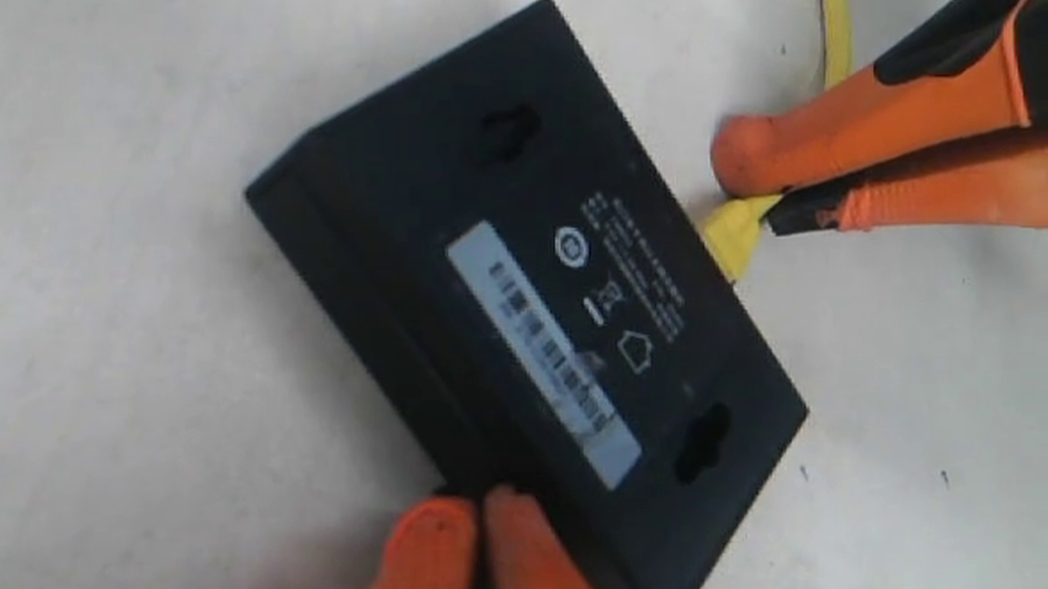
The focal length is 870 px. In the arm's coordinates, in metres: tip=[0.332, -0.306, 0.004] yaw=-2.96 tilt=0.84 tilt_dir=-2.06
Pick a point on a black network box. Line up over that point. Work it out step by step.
Black network box: pixel (481, 221)
Spot straight below the gripper: (437, 550)
Offset right in the picture ≈ -0.009 m (measured parallel to the ground, though from here the point appears right of the landing spot)
Offset up in the picture ≈ 0.042 m
Picture right, in the arm's axes = (cos(yaw), sin(yaw)) = (cos(-2.96), sin(-2.96)) = (-0.984, -0.181)
Picture up, in the arm's axes = (-sin(yaw), cos(yaw)) = (0.181, -0.984)
Move = offset right × picture right + offset up × picture up = -0.009 × (-0.984, -0.181) + 0.042 × (0.181, -0.984) = (0.016, -0.040) m
New position = tip + move = (0.332, -0.306) + (0.016, -0.040) = (0.348, -0.346) m
Distance to move = √(0.016² + (-0.040)²) = 0.043 m
Lined up to begin with (within 0.02 m)? 0.043 ≥ 0.02, so no
